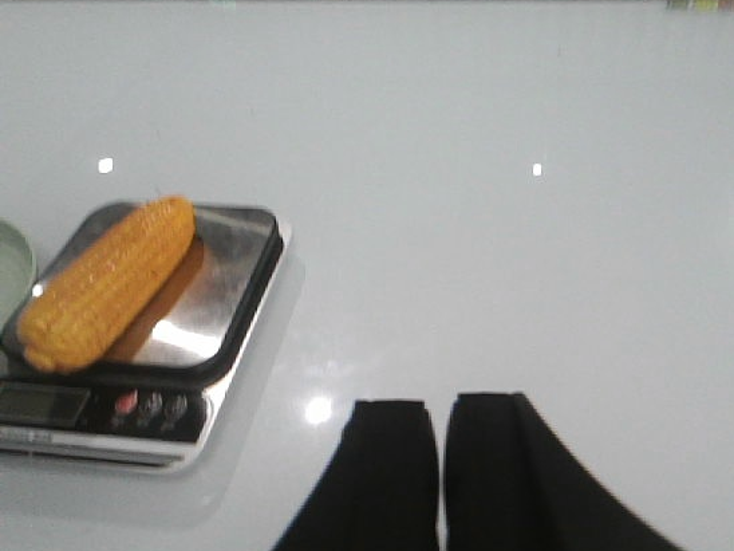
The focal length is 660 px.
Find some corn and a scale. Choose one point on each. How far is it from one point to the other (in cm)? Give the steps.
Corn: pixel (94, 299), depth ~ 35.8 cm
Scale: pixel (141, 408), depth ~ 36.3 cm
Difference in the image plane ~ 6.4 cm
Depth difference = 36.3 - 35.8 = 0.5 cm
Distance = sqrt(difference in the image plane**2 + depth difference**2) = sqrt(6.4**2 + 0.5**2) = 6.4 cm
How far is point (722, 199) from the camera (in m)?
0.500
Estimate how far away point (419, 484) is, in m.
0.089
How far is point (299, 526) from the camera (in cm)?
8.0
